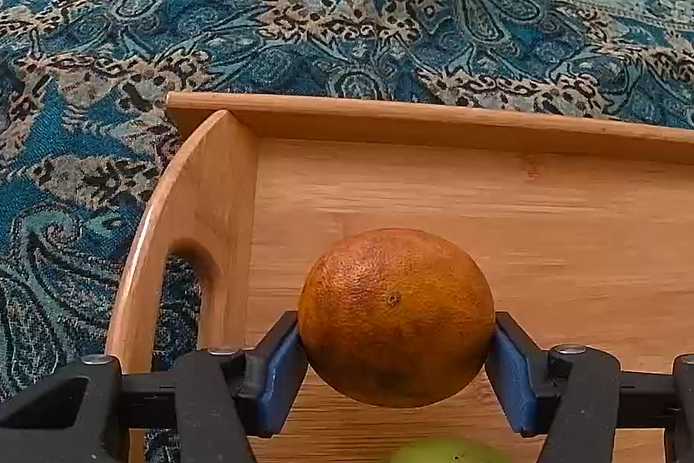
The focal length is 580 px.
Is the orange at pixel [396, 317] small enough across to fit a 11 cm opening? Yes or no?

yes

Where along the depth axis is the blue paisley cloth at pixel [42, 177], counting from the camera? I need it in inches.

Approximately 8.5 in.

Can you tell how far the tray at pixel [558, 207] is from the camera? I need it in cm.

Looks like 25.3 cm.

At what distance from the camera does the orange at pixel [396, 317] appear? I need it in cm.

12.1 cm.

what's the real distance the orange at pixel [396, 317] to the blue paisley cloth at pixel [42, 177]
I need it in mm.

Just about 185 mm.

